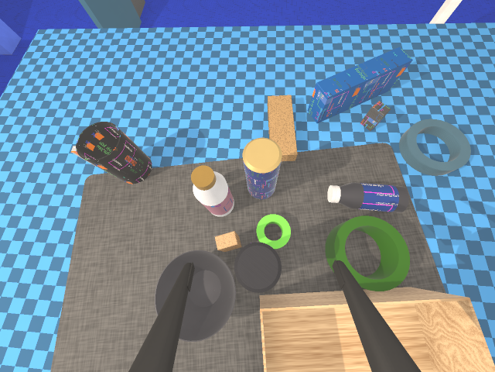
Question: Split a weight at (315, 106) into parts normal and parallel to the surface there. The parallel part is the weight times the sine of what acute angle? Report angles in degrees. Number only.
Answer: 90

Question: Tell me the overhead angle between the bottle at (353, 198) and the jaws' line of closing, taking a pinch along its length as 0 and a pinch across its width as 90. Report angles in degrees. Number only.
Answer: 7

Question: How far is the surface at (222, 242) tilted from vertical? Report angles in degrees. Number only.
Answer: 90

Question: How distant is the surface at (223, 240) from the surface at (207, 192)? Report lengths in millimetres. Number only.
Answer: 76

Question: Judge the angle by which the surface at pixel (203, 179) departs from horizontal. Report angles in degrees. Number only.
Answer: 0

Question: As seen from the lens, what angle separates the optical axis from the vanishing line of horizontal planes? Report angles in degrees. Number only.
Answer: 70

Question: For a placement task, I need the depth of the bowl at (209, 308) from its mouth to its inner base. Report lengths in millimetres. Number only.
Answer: 55

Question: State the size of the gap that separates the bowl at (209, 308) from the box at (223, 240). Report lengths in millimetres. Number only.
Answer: 8

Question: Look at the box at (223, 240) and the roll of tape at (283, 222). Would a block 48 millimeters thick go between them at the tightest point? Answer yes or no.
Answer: No.

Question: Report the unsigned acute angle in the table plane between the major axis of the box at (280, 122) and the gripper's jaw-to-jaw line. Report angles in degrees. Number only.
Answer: 90

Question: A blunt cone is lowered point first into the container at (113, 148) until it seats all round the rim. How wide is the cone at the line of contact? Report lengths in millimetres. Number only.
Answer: 67

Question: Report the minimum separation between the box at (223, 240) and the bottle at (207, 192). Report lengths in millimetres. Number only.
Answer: 42

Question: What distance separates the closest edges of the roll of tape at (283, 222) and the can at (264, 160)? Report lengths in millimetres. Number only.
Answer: 33

